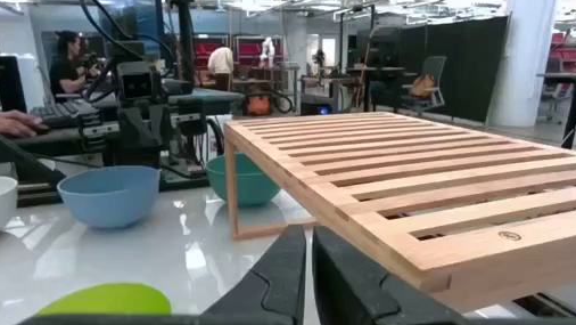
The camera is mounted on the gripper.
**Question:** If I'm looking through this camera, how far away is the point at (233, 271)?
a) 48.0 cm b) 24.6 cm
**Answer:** a

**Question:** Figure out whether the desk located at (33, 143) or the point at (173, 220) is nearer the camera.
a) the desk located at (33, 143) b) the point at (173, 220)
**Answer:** b

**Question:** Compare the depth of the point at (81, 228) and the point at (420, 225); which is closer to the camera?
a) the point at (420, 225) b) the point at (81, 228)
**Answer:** a

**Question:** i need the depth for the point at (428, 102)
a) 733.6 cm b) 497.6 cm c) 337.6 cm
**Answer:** b

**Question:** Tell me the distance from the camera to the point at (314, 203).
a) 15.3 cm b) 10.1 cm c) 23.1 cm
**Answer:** c

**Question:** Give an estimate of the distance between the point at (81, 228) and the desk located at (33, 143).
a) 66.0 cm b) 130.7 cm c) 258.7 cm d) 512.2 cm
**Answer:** a

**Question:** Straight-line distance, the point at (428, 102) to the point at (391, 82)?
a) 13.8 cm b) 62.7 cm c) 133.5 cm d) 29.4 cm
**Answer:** b

